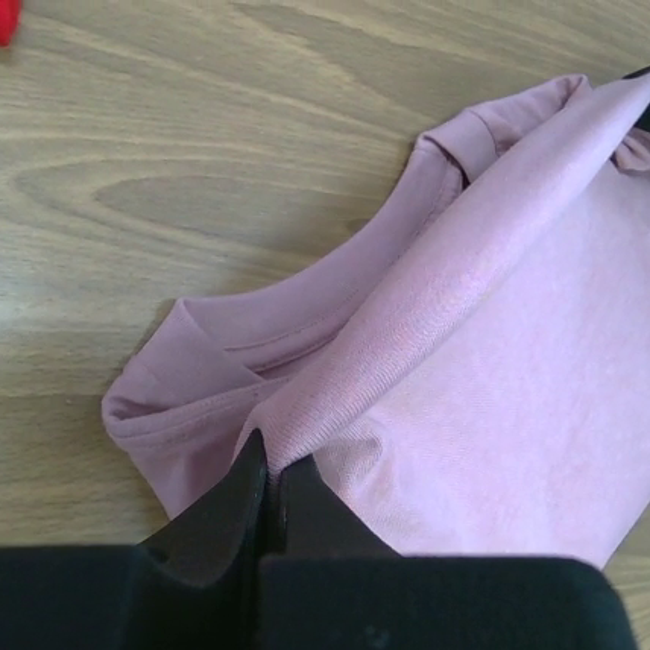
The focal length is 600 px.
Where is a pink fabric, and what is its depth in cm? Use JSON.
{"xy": [498, 368], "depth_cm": 22.0}
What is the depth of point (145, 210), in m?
0.199
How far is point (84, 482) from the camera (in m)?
0.191
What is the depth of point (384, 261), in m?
0.231
